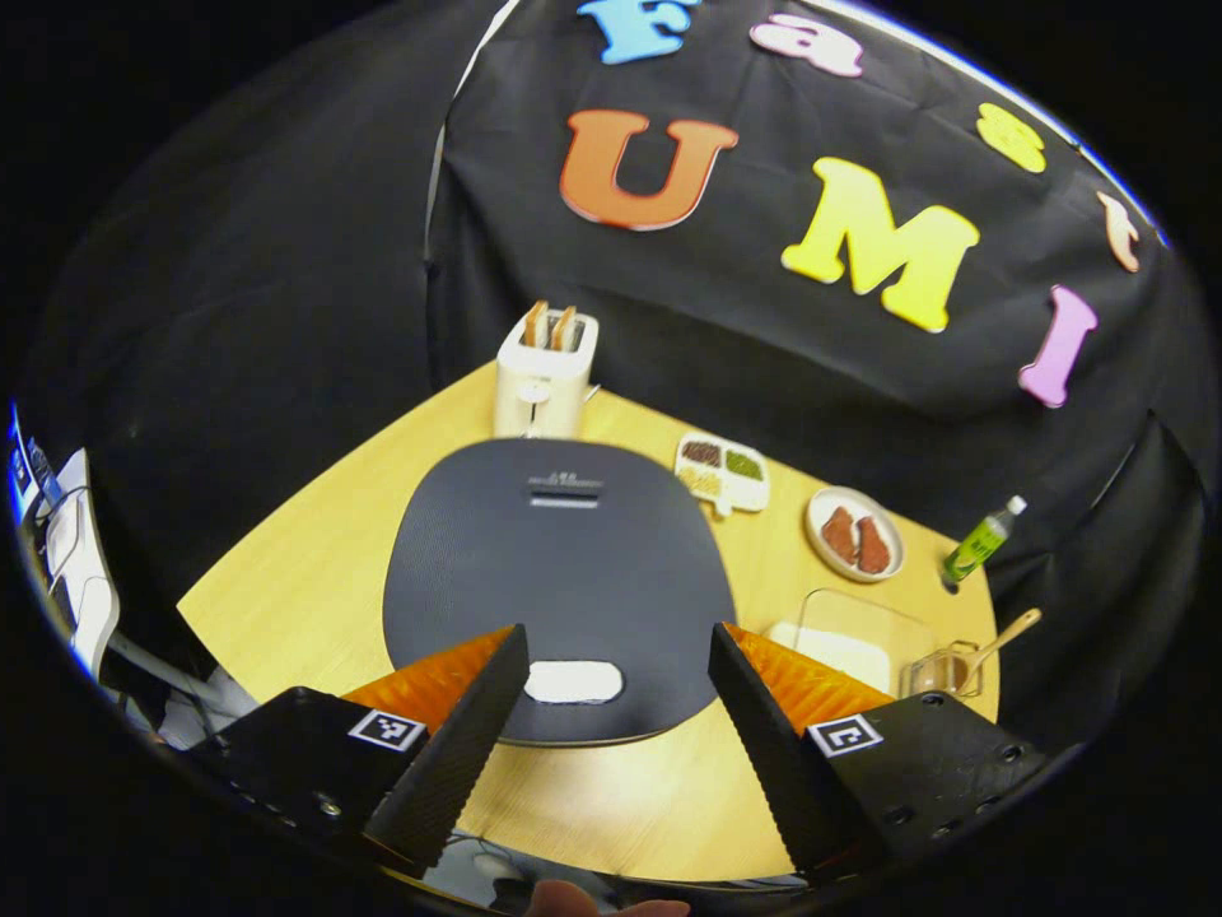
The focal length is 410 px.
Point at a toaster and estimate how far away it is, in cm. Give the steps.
Position in the image: (544, 369)
Opposite edges: (498, 372), (589, 376)
Span in pixels = sqrt((589 - 498)^2 + (376 - 372)^2) = 91 px
Physical span ≈ 11.8 cm
Depth = focal length * physical span / span in pixels = 410 * 11.8 / 91 = 53.2 cm
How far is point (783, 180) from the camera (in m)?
0.53
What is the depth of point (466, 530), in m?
0.24
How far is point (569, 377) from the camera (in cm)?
49.9
